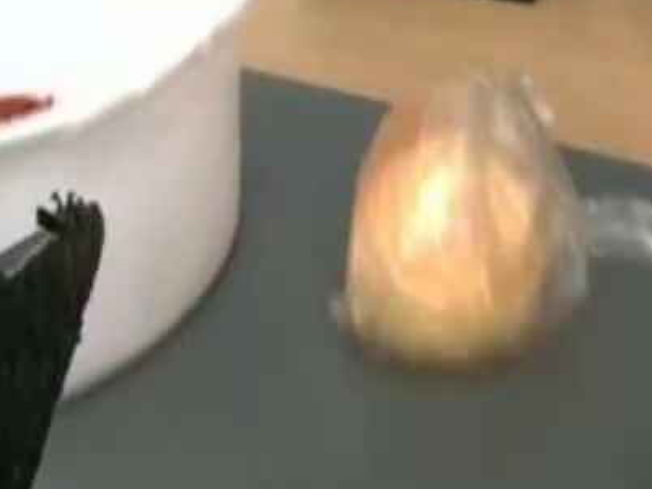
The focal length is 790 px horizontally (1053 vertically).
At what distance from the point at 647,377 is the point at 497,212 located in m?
0.070

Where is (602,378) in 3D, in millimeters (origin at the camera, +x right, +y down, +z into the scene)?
(98, 36, 278)

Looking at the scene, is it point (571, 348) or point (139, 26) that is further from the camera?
point (139, 26)

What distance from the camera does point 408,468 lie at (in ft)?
0.860

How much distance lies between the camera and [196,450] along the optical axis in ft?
0.925

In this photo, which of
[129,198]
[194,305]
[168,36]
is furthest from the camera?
[168,36]

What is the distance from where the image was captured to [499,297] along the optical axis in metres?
0.268

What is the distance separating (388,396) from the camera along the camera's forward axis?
0.286 meters

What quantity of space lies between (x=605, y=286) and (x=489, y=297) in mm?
71

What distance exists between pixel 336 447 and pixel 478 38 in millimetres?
285

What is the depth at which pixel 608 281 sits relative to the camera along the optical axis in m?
0.314

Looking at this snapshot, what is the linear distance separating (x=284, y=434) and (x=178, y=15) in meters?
0.187

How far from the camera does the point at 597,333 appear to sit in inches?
11.57

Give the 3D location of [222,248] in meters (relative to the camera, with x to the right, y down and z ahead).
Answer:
(-0.044, 0.002, 0.343)

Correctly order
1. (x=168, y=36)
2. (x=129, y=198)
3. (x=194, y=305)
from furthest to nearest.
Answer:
(x=168, y=36)
(x=194, y=305)
(x=129, y=198)

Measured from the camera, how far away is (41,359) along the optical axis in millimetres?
108

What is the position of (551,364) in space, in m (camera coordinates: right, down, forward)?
(0.082, 0.033, 0.286)

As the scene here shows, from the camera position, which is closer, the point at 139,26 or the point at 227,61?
the point at 227,61

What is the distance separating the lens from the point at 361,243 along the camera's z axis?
287mm

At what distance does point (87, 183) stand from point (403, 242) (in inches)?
4.13

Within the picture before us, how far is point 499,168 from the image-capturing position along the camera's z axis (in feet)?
0.896

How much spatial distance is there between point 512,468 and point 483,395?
0.029 m
